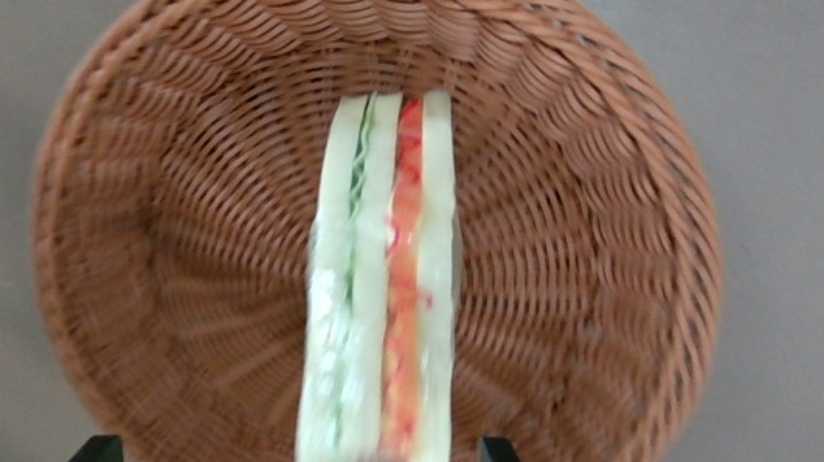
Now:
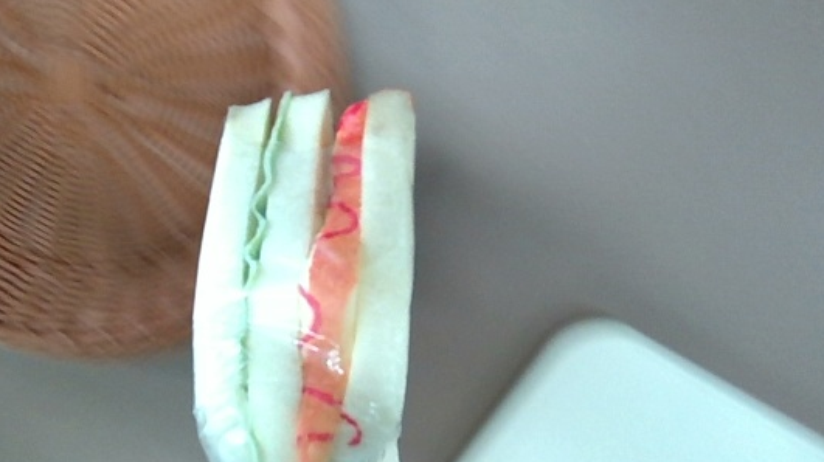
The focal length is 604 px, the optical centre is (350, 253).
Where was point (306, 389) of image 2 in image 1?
moved
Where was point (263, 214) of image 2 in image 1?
moved
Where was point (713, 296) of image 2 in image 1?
out of view
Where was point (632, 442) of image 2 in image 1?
out of view
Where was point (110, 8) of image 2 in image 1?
hidden
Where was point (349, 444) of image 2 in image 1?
moved
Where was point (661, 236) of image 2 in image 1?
out of view
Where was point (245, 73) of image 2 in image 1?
[563, 301]
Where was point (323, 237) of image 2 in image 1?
moved
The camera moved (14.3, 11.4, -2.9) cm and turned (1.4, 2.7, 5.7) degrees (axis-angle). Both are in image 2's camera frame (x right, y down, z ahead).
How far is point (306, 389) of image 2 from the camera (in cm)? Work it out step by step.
In image 1: it moved, so can't triangulate
Depth by eye ≈ 11.6 cm
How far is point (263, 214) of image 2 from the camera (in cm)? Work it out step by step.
In image 1: it moved, so can't triangulate
Depth by eye ≈ 13.8 cm
